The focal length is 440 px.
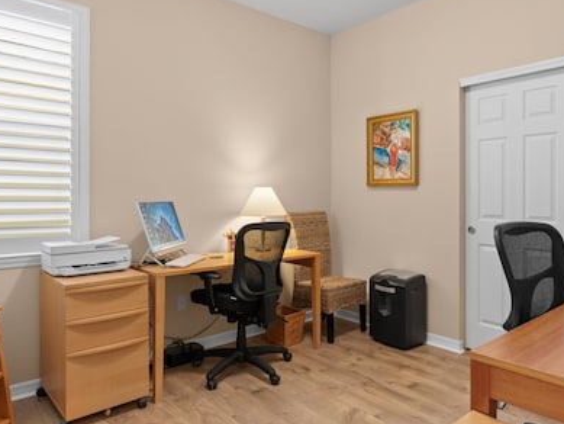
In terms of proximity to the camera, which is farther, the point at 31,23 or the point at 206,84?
the point at 206,84

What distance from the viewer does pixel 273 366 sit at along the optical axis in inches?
127

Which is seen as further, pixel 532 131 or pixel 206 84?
pixel 206 84

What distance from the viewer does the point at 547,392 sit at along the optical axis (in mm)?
1154

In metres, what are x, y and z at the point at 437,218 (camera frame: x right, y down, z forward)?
(1.25, 0.05, 3.51)

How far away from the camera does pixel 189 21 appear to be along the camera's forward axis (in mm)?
3374

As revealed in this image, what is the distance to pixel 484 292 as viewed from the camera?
329 cm

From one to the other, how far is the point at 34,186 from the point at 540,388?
2801 millimetres

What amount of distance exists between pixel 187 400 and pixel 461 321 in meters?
2.06

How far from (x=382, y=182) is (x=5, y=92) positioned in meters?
2.85

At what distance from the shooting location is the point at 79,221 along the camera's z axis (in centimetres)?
296

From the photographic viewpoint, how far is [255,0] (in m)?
3.58

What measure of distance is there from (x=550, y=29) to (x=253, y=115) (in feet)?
7.58

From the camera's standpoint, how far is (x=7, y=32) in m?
2.66

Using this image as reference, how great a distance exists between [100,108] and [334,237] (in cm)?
243

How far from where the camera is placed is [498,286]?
3.21 m

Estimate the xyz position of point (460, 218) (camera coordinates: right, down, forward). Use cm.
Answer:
(138, 4, 336)

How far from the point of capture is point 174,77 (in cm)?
333

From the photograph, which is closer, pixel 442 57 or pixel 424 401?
pixel 424 401

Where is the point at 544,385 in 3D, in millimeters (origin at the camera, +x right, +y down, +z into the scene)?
(686, 449, 1158)

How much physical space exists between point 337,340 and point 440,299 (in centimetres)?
90
